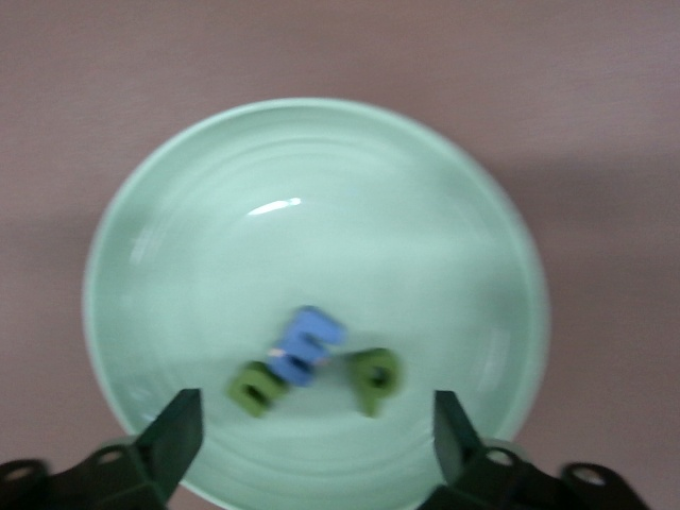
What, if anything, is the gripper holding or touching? The gripper does not appear to be holding anything.
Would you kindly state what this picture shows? The picture shows small green and blue letter-shaped pieces on a pale green plate, with the dark fingers of a gripper visible at the bottom.
what's the forward distance to the green plate at (318, 118) from the fingertips along the gripper's axis
Round it. 1 cm.
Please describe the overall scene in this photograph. A pale green, round plate rests on a plain brownish-pink surface, viewed from above. A few small letter-shaped pieces, some green and one or more blue, lie on the lower part of the plate. Two dark gripper fingers extend into view from the bottom corners, and the image is somewhat blurry.
